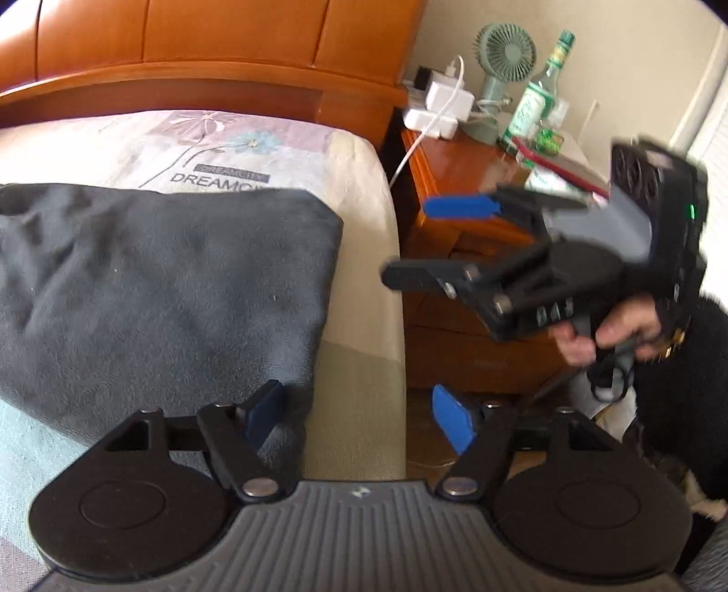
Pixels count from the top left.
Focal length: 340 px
<question>I'd like to know the distance between the bedside table near column 459, row 182 and the green bottle near column 537, row 95. (Unit: cm) Just the number.</question>
<answer>24.9</answer>
<question>From where the camera is, is the spot at column 495, row 205 the more distant one compared to the bedside table near column 459, row 182? Reply YES or NO.</question>
<answer>NO</answer>
<question>From the spot at column 495, row 205, how far is the spot at column 244, row 373 in cm? Just the number.</question>
<answer>20.4</answer>
<question>How far is the spot at column 92, row 308 from me, looking through this camera in cm? Just the number.</question>
<answer>14.7</answer>
<question>Nearer to camera: the spot at column 467, row 200, or the small fan near column 501, row 68?</question>
<answer>spot at column 467, row 200</answer>
<question>Which one is closer to the lens, the spot at column 244, row 373 or the green bottle near column 537, row 95, in this image?</question>
<answer>spot at column 244, row 373</answer>
